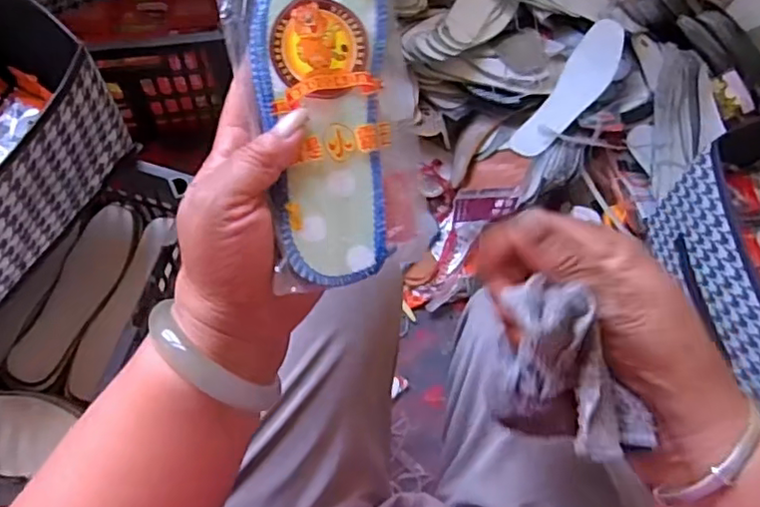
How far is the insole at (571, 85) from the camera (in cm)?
86.2
